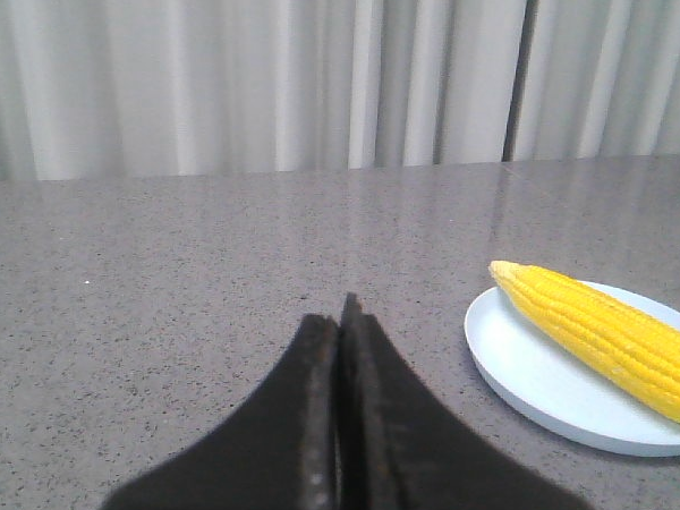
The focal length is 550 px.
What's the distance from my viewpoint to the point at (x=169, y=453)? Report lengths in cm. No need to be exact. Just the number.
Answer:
32
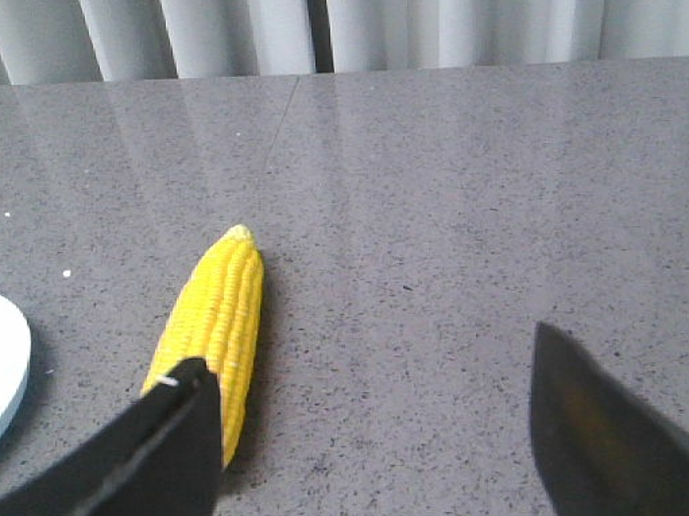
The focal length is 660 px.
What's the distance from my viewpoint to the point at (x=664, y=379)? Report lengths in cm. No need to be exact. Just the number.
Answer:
35
